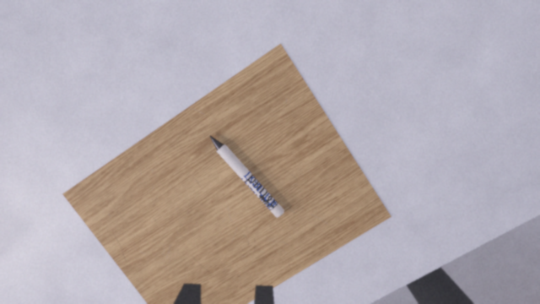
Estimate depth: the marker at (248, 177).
43.3 cm, roughly.
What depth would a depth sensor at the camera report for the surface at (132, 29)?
Maybe 42.1 cm.
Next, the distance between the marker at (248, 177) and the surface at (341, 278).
Somewhere around 17.6 cm.
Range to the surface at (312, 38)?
It's roughly 41.8 cm from the lens.
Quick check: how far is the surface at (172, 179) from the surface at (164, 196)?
Roughly 2.4 cm in a straight line.
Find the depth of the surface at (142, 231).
About 46.1 cm from the camera.
